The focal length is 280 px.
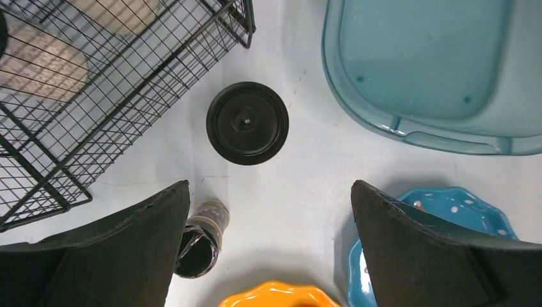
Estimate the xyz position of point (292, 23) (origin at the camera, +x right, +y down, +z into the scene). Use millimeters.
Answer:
(22, -146, 309)

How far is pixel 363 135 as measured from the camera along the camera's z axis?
0.315 m

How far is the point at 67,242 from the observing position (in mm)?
70

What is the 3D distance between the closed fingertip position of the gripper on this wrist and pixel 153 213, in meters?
0.063

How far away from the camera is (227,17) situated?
304 millimetres

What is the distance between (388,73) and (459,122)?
0.099 meters

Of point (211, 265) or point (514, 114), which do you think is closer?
point (211, 265)

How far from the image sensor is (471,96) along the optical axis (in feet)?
1.031

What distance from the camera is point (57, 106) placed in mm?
299

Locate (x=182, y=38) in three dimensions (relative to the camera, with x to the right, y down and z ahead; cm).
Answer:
(-9.9, -12.7, 30.0)

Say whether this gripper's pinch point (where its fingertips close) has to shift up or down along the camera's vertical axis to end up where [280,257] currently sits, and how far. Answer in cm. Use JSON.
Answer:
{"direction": "down", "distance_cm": 10.0}

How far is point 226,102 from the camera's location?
0.662 feet

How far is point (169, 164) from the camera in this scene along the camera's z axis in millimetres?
310

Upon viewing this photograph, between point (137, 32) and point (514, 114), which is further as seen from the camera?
point (514, 114)

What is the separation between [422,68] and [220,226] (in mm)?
280

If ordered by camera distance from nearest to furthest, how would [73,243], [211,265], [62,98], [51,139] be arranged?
[73,243] → [211,265] → [62,98] → [51,139]

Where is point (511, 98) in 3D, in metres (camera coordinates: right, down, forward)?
(0.275, -0.064, 0.315)

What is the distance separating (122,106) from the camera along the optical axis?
0.194 meters

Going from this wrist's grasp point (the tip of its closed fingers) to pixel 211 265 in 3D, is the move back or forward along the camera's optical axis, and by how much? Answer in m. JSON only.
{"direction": "forward", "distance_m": 0.059}

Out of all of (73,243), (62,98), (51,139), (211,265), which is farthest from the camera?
(51,139)

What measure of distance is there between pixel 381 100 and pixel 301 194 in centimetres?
14.0

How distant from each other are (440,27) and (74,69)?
388 mm

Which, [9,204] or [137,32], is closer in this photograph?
[137,32]

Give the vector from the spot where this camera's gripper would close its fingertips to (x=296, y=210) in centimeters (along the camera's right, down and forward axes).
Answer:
(2.9, 4.6, 16.6)

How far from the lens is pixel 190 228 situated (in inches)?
8.16

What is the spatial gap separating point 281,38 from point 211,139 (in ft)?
0.555

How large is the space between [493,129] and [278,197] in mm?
260
